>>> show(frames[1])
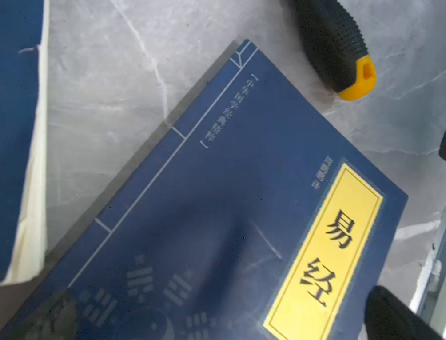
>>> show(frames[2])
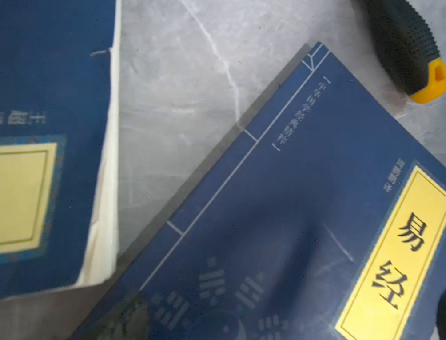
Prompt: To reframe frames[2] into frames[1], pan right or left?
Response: Right

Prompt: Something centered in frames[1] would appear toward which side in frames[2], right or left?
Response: Right

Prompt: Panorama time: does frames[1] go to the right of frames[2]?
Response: Yes

